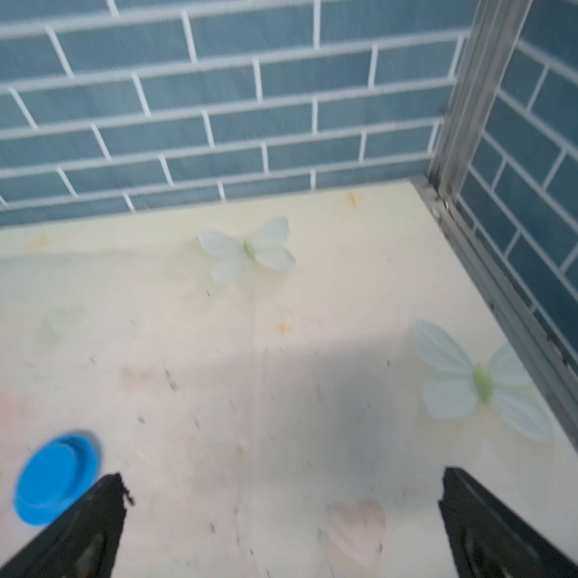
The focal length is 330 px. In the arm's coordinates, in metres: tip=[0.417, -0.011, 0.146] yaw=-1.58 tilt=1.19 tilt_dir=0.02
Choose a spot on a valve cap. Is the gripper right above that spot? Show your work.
Valve cap: pixel (58, 476)
Where the gripper would land: (292, 549)
Offset right in the picture ≈ -0.153 m
Offset up in the picture ≈ 0.035 m
Picture right, in the arm's axes = (cos(yaw), sin(yaw)) = (cos(-1.58), sin(-1.58)) = (-0.009, -1.000)
Picture up, in the arm's axes = (-sin(yaw), cos(yaw)) = (1.000, -0.009)
Move = offset right × picture right + offset up × picture up = -0.153 × (-0.009, -1.000) + 0.035 × (1.000, -0.009) = (0.036, 0.153) m
Target = tip + move = (0.417, -0.011) + (0.036, 0.153) = (0.453, 0.142) m
Length of the move = √(0.036² + 0.153²) = 0.157 m
Lined up (within 0.02 m)? 0.157 ≥ 0.02, so no
